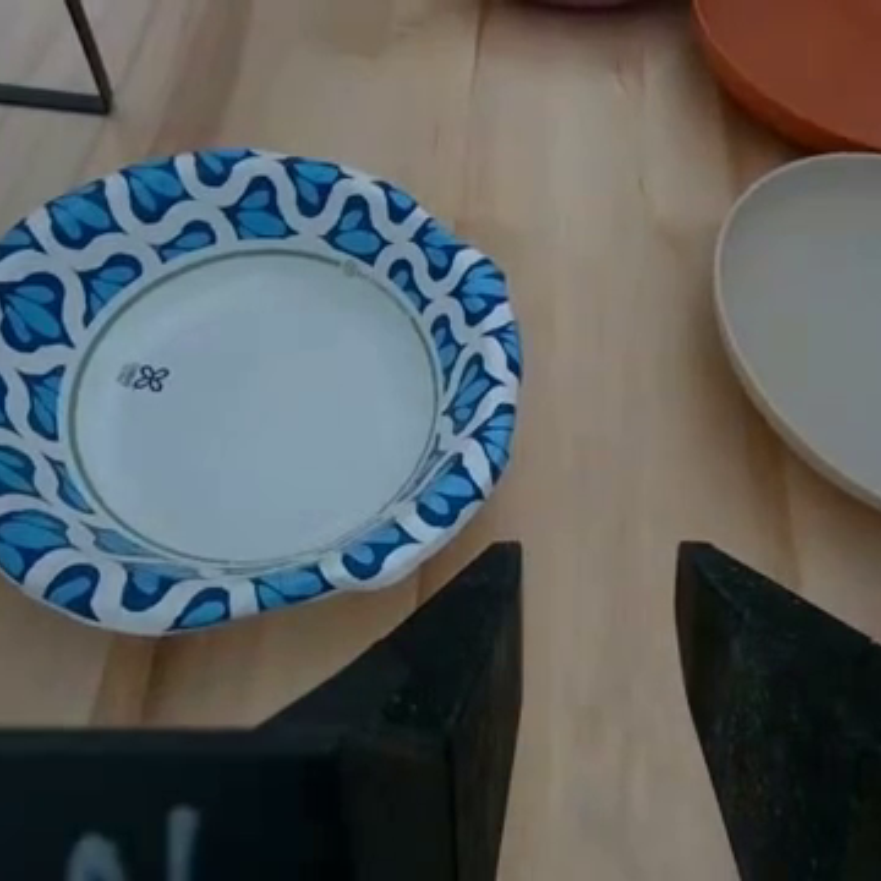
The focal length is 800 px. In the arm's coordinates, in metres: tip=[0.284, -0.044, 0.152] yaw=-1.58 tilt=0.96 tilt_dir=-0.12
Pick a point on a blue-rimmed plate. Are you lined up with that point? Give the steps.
Blue-rimmed plate: at (216, 390)
Going straight down, the gripper lands at: (492, 807)
Error right in the image ≈ -0.108 m
Error up in the image ≈ 0.139 m
Image right, in the arm's axes = (cos(yaw), sin(yaw)) = (cos(-1.58), sin(-1.58)) = (-0.009, -1.000)
Image up, in the arm's axes = (-sin(yaw), cos(yaw)) = (1.000, -0.009)
Move = error right * image right + error up * image up = -0.108 * (-0.009, -1.000) + 0.139 * (1.000, -0.009) = (0.140, 0.107) m
Target = tip + move = (0.284, -0.044) + (0.140, 0.107) = (0.424, 0.063) m
Distance to move = sqrt(0.140^2 + 0.107^2) = 0.176 m
Lined up (within 0.02 m)? 0.176 >= 0.02, so no
